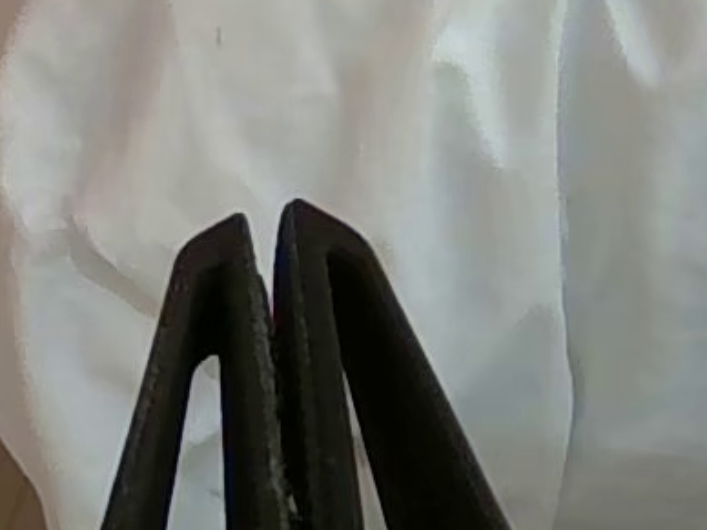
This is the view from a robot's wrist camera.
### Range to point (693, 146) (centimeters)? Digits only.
36.8

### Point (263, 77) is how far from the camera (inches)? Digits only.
14.2

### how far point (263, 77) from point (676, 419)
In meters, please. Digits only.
0.177

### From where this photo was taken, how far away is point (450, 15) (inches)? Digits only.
14.3

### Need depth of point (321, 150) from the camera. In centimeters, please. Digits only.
36.1

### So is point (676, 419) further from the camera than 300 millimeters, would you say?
Yes.

